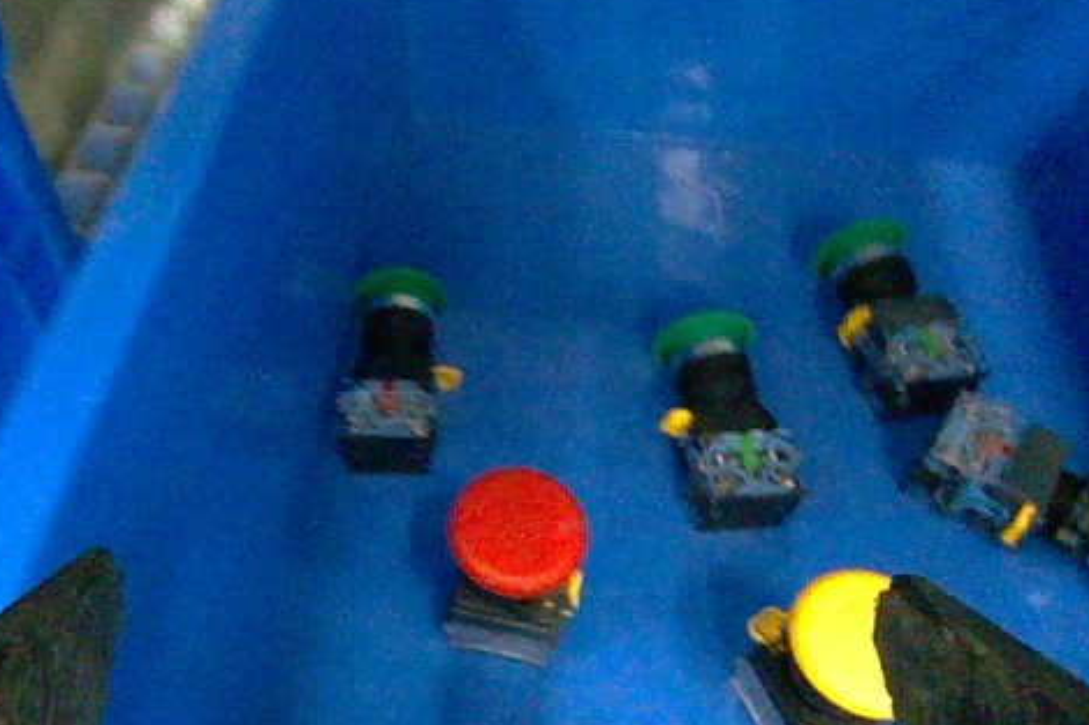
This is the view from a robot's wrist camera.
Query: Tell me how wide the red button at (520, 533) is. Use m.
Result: 0.04 metres
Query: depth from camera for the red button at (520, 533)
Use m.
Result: 0.28 metres
